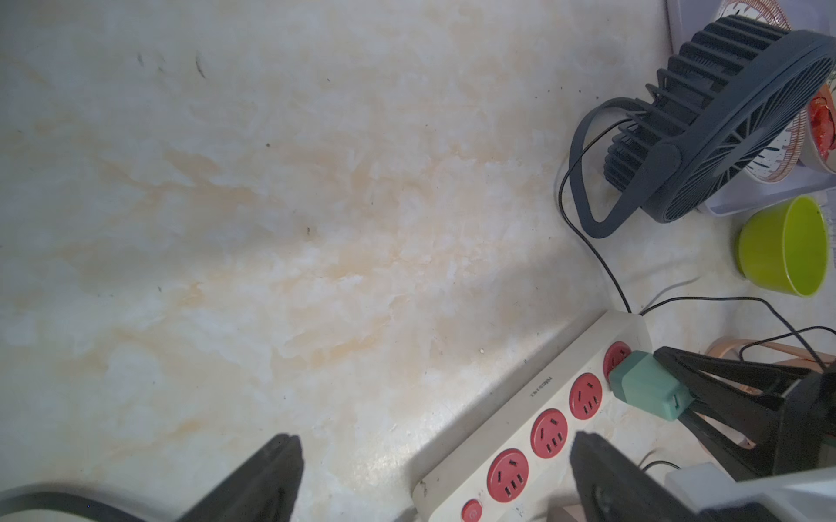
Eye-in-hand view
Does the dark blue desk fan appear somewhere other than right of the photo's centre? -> no
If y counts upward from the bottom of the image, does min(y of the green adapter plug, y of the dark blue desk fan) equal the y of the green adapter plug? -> yes
